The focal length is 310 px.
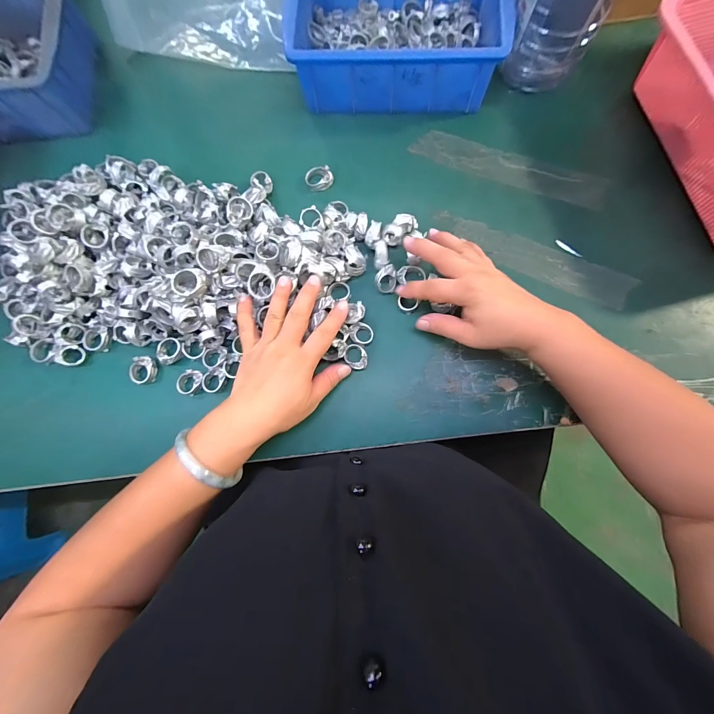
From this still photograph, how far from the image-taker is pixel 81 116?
0.397 metres

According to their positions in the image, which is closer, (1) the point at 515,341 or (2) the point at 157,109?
(1) the point at 515,341

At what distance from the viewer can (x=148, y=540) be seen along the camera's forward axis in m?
0.241

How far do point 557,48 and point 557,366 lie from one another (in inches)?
14.90

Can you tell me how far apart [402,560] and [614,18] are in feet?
2.136

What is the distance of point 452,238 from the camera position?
1.034 ft

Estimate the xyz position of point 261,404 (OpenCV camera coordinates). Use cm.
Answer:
(-8.5, 4.3, 27.4)

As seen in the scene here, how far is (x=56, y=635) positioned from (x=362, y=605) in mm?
215

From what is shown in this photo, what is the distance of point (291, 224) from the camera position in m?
0.329

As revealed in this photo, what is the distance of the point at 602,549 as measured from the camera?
2.834 feet

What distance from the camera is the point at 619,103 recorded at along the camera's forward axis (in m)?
0.398

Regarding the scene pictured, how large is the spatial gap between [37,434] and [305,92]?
49.6cm

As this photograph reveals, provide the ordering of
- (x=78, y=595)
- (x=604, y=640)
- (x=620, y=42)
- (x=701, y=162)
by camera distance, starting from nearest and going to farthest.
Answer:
(x=604, y=640), (x=78, y=595), (x=701, y=162), (x=620, y=42)

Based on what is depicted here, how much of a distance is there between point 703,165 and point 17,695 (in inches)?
27.27

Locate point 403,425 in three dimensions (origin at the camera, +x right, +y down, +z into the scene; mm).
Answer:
(49, 72, 326)

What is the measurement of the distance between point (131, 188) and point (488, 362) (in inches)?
18.14

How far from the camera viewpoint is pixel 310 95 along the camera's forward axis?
0.369m

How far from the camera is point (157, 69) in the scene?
42.9cm

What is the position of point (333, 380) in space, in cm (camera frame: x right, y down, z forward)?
(-2.3, 2.4, 31.0)

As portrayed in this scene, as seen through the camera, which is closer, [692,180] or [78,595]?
[78,595]

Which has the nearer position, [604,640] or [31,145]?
[604,640]

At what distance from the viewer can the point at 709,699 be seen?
11.6 cm

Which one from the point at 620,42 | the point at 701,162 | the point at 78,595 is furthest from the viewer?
the point at 620,42
